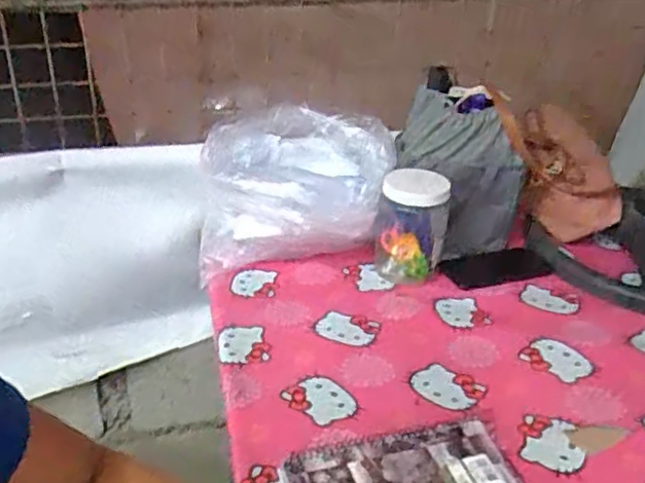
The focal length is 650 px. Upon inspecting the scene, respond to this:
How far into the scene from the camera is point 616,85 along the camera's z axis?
1.356 metres

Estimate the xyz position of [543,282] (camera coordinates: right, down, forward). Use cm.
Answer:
(33.1, 6.1, 99.3)

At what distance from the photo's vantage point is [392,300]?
0.950m

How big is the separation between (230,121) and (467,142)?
364 millimetres

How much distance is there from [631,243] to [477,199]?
0.890ft

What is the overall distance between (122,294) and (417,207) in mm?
539

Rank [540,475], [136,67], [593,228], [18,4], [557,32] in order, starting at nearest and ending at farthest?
[540,475] → [18,4] → [136,67] → [593,228] → [557,32]

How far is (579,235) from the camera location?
3.608 ft

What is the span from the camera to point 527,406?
762mm

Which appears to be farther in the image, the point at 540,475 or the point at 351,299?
the point at 351,299

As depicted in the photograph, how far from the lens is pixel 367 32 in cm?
124.8

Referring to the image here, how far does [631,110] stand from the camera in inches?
55.04

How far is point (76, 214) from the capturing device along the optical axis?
3.476 feet

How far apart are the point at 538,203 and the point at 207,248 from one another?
1.773ft

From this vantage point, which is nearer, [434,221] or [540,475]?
[540,475]

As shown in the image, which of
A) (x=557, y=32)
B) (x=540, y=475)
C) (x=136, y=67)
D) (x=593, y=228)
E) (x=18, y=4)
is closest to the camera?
(x=540, y=475)

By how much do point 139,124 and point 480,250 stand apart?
0.581 metres

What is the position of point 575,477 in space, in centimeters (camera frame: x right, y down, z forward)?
(25.7, 24.1, 67.6)

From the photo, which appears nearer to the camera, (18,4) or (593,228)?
(18,4)

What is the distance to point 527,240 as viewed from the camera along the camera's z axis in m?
1.029

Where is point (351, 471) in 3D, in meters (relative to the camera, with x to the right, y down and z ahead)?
(0.025, 0.203, 0.574)

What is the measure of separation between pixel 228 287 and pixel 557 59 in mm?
804

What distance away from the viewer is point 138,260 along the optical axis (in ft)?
3.616
